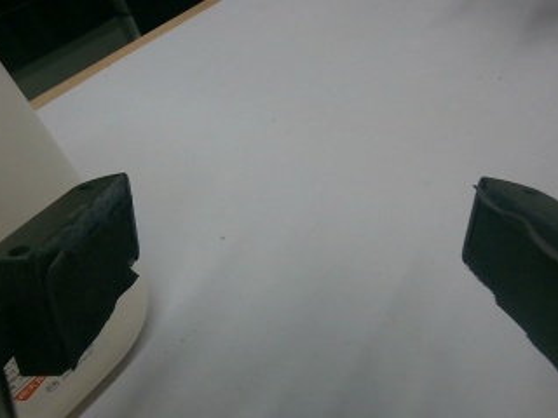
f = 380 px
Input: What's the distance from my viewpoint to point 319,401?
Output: Approx. 0.119 meters.
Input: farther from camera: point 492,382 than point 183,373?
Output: No.
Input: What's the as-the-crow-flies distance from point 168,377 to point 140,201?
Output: Approx. 0.110 meters.
